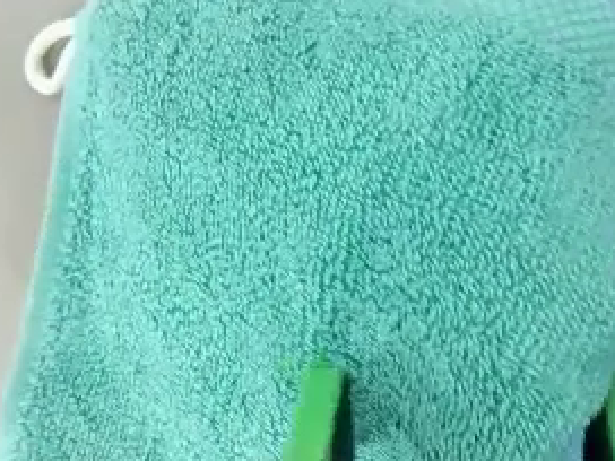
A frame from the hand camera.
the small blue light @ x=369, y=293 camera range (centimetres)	Not in this picture
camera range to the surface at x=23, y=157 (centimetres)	28
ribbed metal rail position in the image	Ribbed metal rail not visible
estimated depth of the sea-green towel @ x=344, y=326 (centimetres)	16
